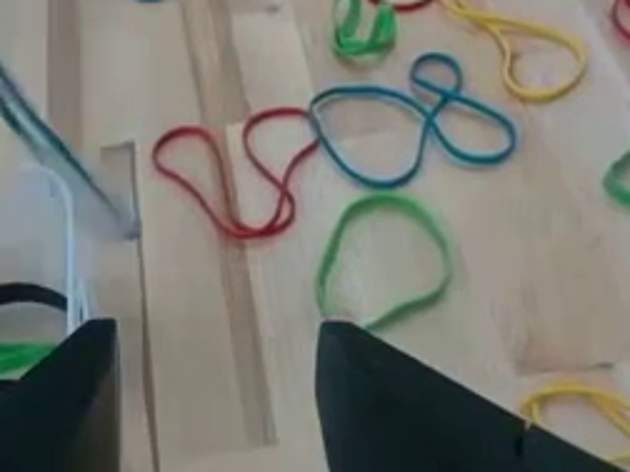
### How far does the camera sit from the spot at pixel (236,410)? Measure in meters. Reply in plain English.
The spot at pixel (236,410) lies at roughly 0.304m from the camera.

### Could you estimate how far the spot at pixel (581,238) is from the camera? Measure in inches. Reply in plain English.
From the lens, the spot at pixel (581,238) is about 13.5in away.

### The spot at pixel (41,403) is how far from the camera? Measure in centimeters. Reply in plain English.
The spot at pixel (41,403) has a depth from the camera of 7.6cm.

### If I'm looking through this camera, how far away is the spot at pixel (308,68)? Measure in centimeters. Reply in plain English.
The estimated depth of the spot at pixel (308,68) from the camera is 39.8cm.

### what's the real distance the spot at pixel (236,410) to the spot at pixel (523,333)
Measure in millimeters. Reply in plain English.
The vector from the spot at pixel (236,410) to the spot at pixel (523,333) has a length of 110mm.

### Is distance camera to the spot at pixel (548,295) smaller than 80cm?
yes

